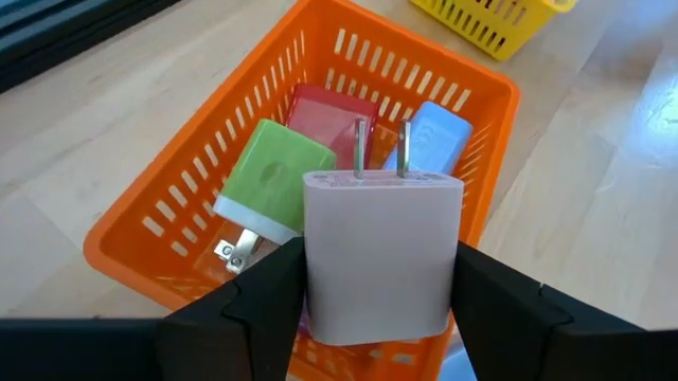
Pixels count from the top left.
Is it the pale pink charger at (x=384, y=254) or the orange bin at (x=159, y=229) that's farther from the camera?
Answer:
The orange bin.
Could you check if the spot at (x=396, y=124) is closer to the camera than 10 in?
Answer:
Yes.
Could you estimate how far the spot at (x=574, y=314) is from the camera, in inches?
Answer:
2.4 in.
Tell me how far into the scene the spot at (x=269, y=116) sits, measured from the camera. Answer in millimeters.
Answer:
171 mm.
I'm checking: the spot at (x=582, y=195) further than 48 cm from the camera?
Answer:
No.
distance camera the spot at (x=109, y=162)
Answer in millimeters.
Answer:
171 mm.
